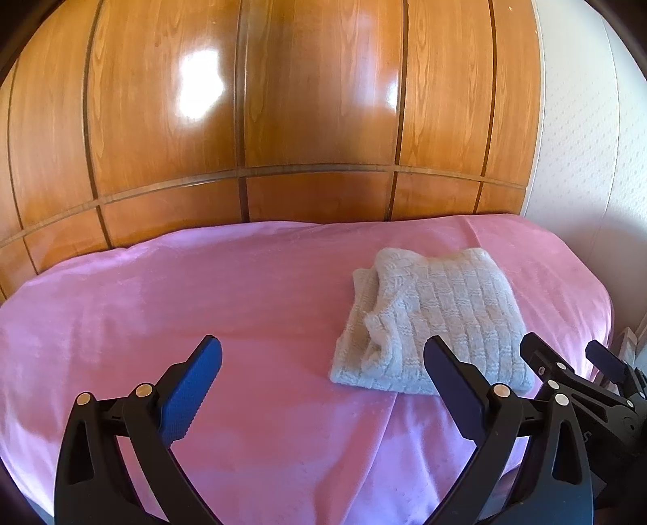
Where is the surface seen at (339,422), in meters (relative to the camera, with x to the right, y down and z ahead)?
(0.015, 0.156, 0.215)

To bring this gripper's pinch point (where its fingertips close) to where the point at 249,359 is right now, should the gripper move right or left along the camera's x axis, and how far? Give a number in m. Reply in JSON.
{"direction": "left", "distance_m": 0.090}

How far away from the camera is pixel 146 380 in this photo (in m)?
0.227

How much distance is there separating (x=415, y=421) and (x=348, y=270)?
0.909ft

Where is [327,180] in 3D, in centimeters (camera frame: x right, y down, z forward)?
(0.9, -20.9, 56.8)

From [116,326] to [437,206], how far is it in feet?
2.759

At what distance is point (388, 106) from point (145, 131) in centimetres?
57.2

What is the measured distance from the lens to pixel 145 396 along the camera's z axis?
6.4 centimetres

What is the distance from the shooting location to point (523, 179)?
29.05 inches

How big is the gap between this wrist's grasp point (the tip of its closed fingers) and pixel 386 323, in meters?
0.132

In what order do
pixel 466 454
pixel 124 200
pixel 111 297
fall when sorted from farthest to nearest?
pixel 124 200 → pixel 111 297 → pixel 466 454

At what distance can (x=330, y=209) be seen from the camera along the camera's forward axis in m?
0.610

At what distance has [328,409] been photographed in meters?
0.228

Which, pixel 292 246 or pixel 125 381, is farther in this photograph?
pixel 292 246

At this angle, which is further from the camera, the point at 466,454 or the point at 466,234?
the point at 466,234

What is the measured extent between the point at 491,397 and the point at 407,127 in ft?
2.095

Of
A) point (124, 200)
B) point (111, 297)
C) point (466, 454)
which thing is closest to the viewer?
point (466, 454)

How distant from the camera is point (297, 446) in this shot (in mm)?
192

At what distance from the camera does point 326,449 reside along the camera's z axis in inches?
7.49

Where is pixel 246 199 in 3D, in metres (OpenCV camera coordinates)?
(-0.179, -0.159, 0.540)

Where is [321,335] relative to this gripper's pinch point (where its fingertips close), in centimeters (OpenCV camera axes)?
(-0.3, 5.3, 18.4)

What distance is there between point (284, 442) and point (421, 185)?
2.226 ft

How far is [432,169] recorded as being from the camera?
24.45 inches

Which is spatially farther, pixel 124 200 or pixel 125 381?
pixel 124 200

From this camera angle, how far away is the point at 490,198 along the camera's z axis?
2.412 ft

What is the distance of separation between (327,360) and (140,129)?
591 millimetres

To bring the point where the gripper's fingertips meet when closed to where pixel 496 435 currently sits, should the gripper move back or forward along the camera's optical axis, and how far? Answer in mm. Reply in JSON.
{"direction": "back", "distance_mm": 79}
